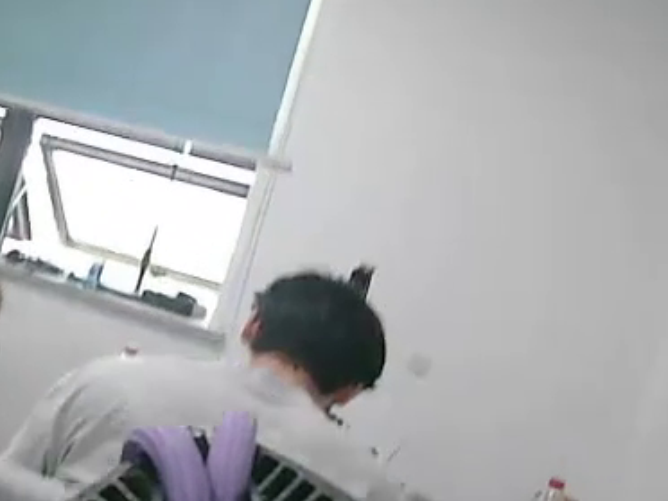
estimated 3D distance, the spot at 519,142 to the spot at 60,103 = 4.6 feet
the spot at 60,103 camera distance = 8.3 feet
distance the spot at 473,230 to the spot at 203,324 = 2.7 feet
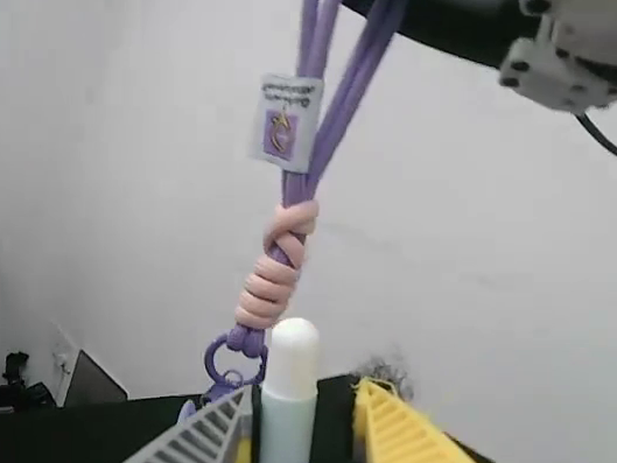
estimated 3D distance, the spot at 2,299 to the spot at 214,237 = 3.0 feet
the spot at 193,355 camera distance = 3.7 feet
distance the spot at 152,279 to the spot at 4,205 = 2.2 feet
